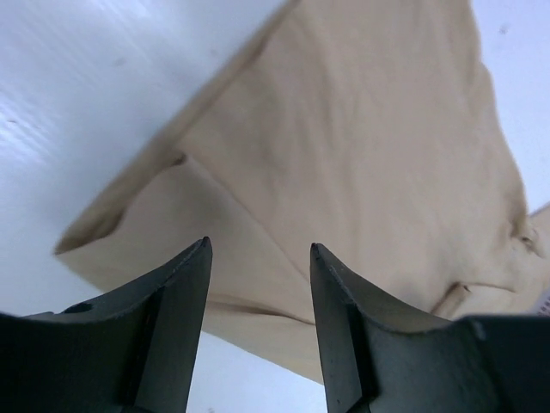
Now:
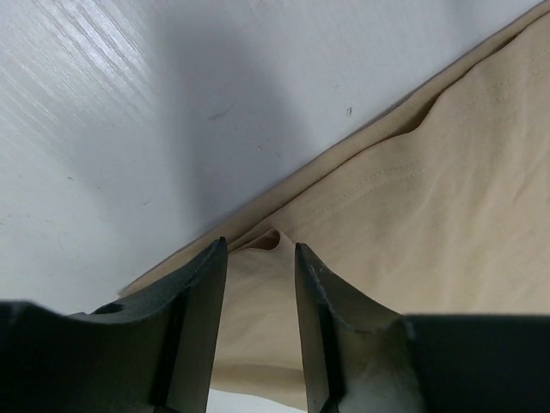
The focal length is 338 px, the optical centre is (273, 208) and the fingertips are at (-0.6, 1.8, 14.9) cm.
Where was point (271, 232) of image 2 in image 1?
[180, 155]
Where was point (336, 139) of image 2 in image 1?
[210, 74]
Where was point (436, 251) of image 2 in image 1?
[314, 164]
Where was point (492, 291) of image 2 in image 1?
[372, 197]
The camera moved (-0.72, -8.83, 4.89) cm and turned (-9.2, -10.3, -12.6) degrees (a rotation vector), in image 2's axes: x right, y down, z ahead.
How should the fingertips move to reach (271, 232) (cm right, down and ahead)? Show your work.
Match in image 1: (180, 155)
Lens distortion: small
Corrected for the turn = (180, 155) rotated by (9.2, 10.3, 12.6) degrees = (260, 87)
Shift in y = 87 − 232 = -145 px
Pixels from centre = 87 − 208 = -121 px
Depth = (focal length × move down − pixels from centre × move ahead) ÷ shift = (338 × (-8.83) − (-121) × 4.89) ÷ (-145) = (-2984.54 − (-591.69)) ÷ (-145) = -2392.85 ÷ (-145) = 16.5 cm
Right of the camera = (x − centre x) × depth ÷ focal length = (271 − 273) × 16.5 ÷ 338 = -0.1 cm
Down from the camera = (y − centre y) × depth ÷ focal length = (232 − 208) × 16.5 ÷ 338 = 1.2 cm
From the fingertips = (right, down, depth) − fingertips = (-0.1, 1.2, 16.5) − (-0.6, 1.8, 14.9) = (0.5, -0.6, 1.6) cm
If I closed now, would that point be between the fingertips? maybe
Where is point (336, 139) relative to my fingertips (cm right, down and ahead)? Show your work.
Match in image 1: (210, 74)
Lens distortion: small
Corrected for the turn = (210, 74) rotated by (9.2, 10.3, 12.6) degrees = (308, 4)
Shift in y = 4 − 139 = -135 px
Pixels from centre = 4 − 208 = -204 px
Depth = (focal length × move down − pixels from centre × move ahead) ÷ shift = (338 × (-8.83) − (-204) × 4.89) ÷ (-135) = (-2984.54 − (-997.56)) ÷ (-135) = -1986.98 ÷ (-135) = 14.7 cm
Right of the camera = (x − centre x) × depth ÷ focal length = (336 − 273) × 14.7 ÷ 338 = 2.7 cm
Down from the camera = (y − centre y) × depth ÷ focal length = (139 − 208) × 14.7 ÷ 338 = -3.0 cm
From the fingertips = (right, down, depth) − fingertips = (2.7, -3.0, 14.7) − (-0.6, 1.8, 14.9) = (3.3, -4.8, -0.2) cm
If I closed now, would that point be between the fingertips? no
